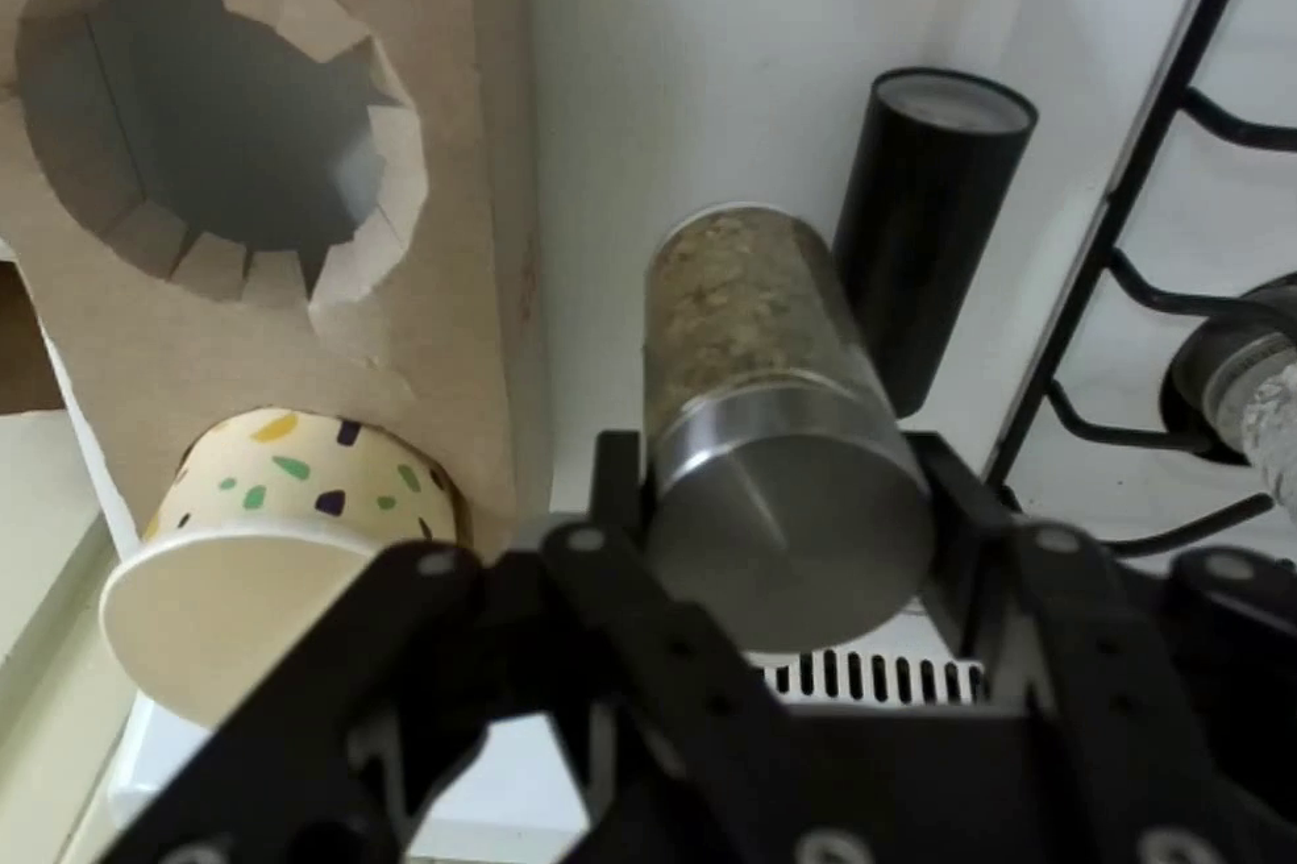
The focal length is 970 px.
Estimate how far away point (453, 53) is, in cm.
18.3
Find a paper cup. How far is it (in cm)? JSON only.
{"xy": [303, 481], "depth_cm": 22.1}
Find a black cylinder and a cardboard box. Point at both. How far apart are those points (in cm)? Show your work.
Black cylinder: pixel (935, 232), depth: about 25.0 cm
Cardboard box: pixel (132, 365), depth: about 23.6 cm
Gap across the image: about 20.4 cm
Depth gap = 25.0 - 23.6 = 1.4 cm
Total distance = sqrt(gap across the image^2 + depth gap^2) = sqrt(20.4^2 + 1.4^2) = 20.4 cm
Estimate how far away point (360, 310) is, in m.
0.22
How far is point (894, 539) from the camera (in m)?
0.14
